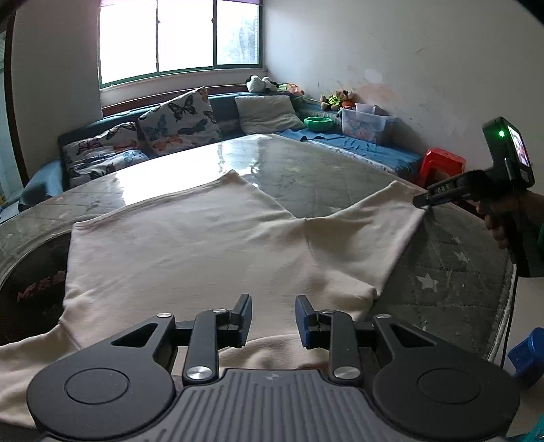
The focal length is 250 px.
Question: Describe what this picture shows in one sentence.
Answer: A cream long-sleeved garment is spread on a dark grey surface in a room with a window, with a black gripper in the foreground and another at the right by one sleeve.

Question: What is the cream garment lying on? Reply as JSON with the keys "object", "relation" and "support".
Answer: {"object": "cream garment", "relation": "on", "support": "dark grey surface"}

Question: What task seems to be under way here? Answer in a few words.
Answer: Spreading out or folding a shirt

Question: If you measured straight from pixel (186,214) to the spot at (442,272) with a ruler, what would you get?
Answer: Roughly 31.4 cm.

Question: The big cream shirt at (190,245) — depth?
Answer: Roughly 26.1 cm.

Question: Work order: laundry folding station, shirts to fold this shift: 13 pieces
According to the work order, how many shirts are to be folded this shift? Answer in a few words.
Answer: 13 pieces

